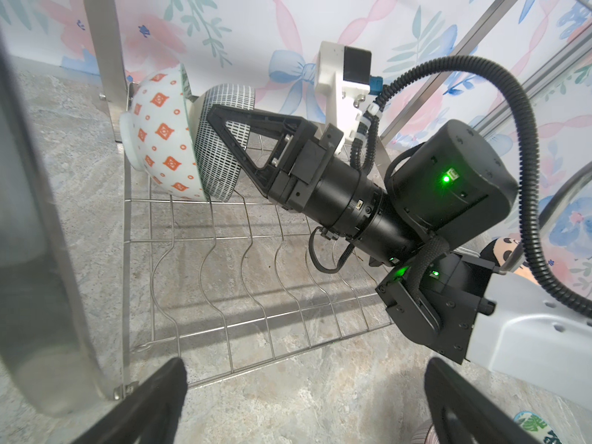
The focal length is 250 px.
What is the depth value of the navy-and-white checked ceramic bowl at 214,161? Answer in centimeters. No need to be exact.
22 cm

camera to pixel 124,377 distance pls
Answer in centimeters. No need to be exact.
21 cm

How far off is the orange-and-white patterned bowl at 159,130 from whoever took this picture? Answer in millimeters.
198 mm

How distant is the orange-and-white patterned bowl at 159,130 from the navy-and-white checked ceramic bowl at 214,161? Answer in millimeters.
45 mm

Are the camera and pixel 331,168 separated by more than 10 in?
no

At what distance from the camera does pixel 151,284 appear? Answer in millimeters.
244 mm

